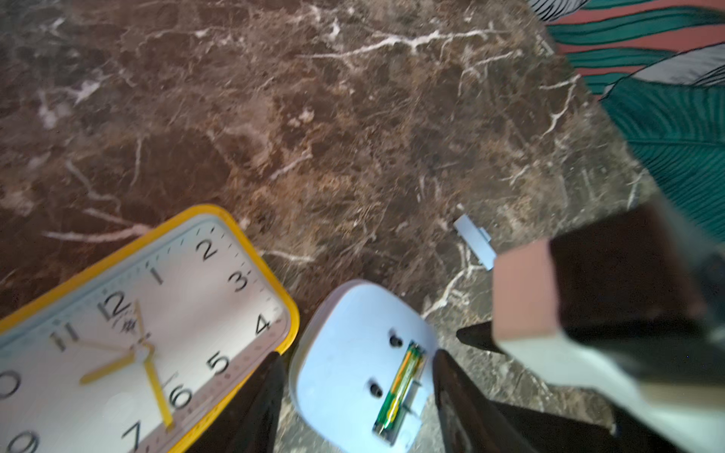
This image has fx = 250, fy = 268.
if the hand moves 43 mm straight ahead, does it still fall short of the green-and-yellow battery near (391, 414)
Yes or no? No.
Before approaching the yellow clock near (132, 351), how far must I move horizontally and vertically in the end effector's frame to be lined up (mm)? Left by 120 mm / down by 32 mm.
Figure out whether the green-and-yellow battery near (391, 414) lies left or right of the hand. Right.
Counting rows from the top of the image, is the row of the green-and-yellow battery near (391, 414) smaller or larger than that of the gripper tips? Larger.
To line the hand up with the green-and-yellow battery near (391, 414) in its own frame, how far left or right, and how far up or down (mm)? Right by 22 mm / down by 88 mm.
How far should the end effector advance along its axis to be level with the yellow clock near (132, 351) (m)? 0.029 m.
